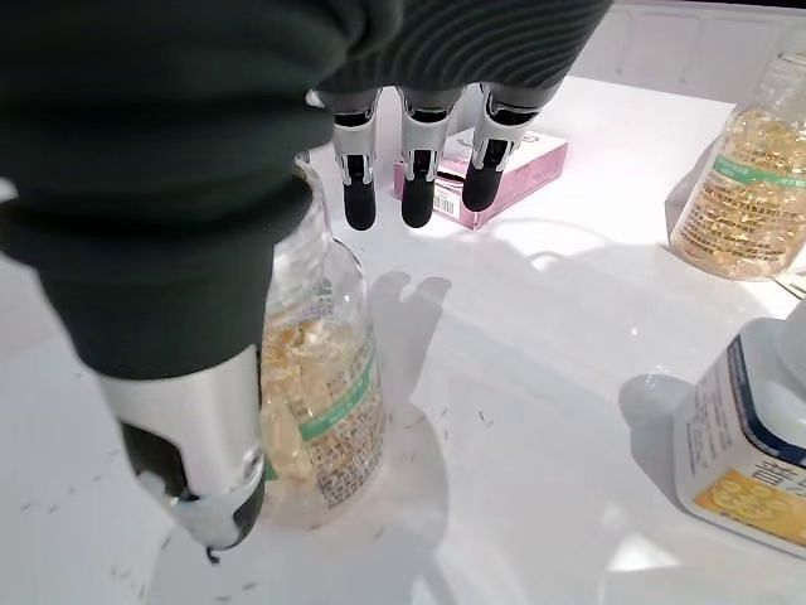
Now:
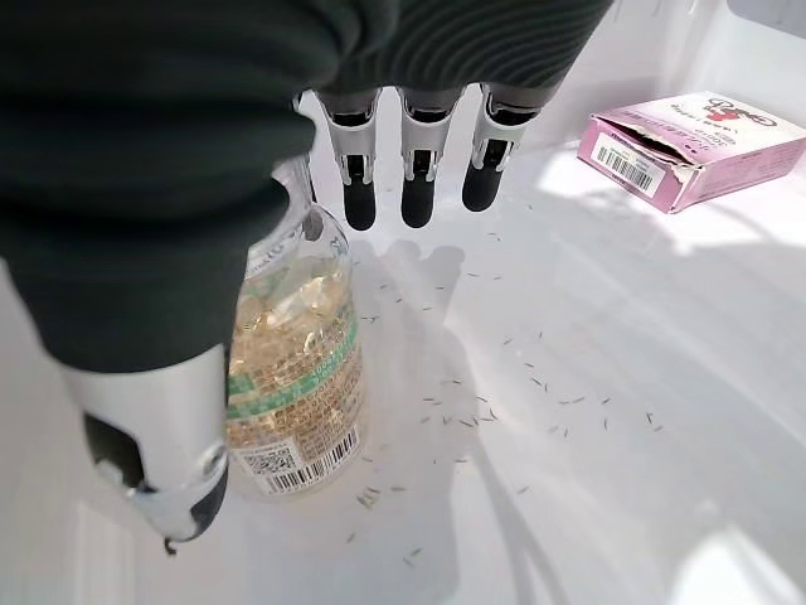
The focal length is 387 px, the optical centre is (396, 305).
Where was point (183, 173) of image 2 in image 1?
on the gripper
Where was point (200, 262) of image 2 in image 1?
on the gripper
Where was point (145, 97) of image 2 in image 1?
on the gripper
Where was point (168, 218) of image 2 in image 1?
on the gripper
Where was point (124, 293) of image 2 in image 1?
on the gripper
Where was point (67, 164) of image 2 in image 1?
on the gripper
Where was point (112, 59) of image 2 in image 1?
on the gripper
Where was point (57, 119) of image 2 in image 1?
on the gripper
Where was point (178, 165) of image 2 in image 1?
on the gripper
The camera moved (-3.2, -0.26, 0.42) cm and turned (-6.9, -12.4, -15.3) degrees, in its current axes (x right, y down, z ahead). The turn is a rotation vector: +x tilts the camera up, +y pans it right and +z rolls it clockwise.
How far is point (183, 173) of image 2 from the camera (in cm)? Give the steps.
Match in image 1: it moves with the camera, so can't triangulate
Depth by eye ≈ 3.4 cm
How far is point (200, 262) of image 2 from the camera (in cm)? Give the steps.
Match in image 1: it moves with the camera, so can't triangulate
Depth by eye ≈ 3.9 cm
